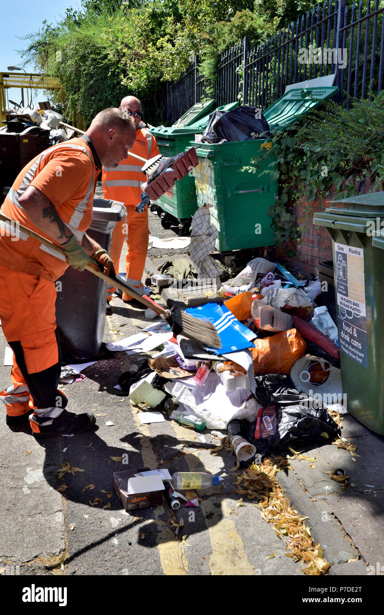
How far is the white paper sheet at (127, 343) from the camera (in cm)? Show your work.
Endpoints: (106, 348), (148, 335)
Physical size ≈ 40.6 cm
Apparent size = √((148 - 106)² + (348 - 335)²) = 44 px
Focal length ≈ 480 px
Depth = focal length · physical size / apparent size = 480 · 40.6 / 44 = 442.9 cm
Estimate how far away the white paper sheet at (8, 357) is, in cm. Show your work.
Endpoints: (8, 346), (8, 366)
Physical size ≈ 16.9 cm
Apparent size = 366 - 346 = 20 px
Depth = focal length · physical size / apparent size = 480 · 16.9 / 20 = 405.6 cm
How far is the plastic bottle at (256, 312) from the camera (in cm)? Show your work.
Endpoints: (260, 293), (256, 326)
Physical size ≈ 27.8 cm
Apparent size = √((260 - 256)² + (326 - 293)²) = 33 px
Depth = focal length · physical size / apparent size = 480 · 27.8 / 33 = 404.4 cm
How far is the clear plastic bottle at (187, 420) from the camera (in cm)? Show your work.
Endpoints: (172, 412), (205, 427)
Physical size ≈ 24.1 cm
Apparent size = √((205 - 172)² + (427 - 412)²) = 36 px
Depth = focal length · physical size / apparent size = 480 · 24.1 / 36 = 321.3 cm
